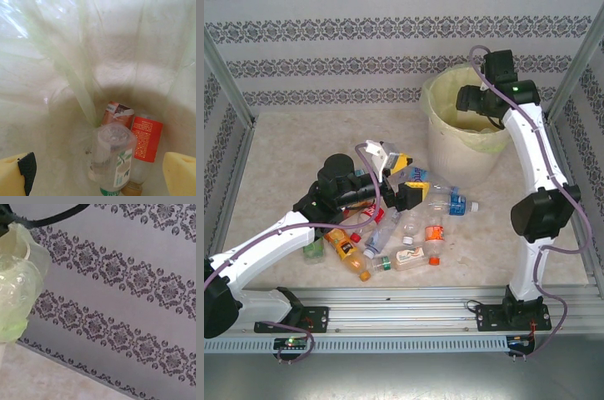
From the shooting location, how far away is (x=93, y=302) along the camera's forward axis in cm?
72.3

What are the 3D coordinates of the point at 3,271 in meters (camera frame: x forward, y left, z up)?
(0.278, 0.074, 0.024)

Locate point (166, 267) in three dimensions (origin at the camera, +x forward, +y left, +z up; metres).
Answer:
(0.647, -0.126, 0.062)

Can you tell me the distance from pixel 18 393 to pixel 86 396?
12.5cm

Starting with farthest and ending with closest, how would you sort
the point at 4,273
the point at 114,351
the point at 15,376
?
the point at 114,351 > the point at 15,376 > the point at 4,273

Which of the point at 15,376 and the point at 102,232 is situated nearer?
the point at 15,376

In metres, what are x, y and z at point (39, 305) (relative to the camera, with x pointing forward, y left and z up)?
(0.773, 0.129, -0.009)

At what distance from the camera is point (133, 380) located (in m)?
0.740

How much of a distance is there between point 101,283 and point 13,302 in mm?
420

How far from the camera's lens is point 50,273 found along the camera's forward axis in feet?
2.432

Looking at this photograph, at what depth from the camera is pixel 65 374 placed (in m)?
0.677

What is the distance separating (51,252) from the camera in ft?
2.386

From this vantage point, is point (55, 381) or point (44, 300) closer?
point (55, 381)

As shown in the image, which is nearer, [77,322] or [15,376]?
[15,376]

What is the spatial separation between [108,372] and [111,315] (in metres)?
0.132

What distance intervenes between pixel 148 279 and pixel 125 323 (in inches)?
4.12

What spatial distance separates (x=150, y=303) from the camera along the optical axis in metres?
0.678

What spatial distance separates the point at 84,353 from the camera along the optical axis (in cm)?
76.6

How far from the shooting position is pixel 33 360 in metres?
0.690

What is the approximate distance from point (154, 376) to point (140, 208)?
33.5 centimetres

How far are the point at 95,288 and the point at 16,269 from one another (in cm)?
42.8

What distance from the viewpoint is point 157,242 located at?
2.104 ft

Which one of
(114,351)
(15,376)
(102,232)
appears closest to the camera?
(15,376)
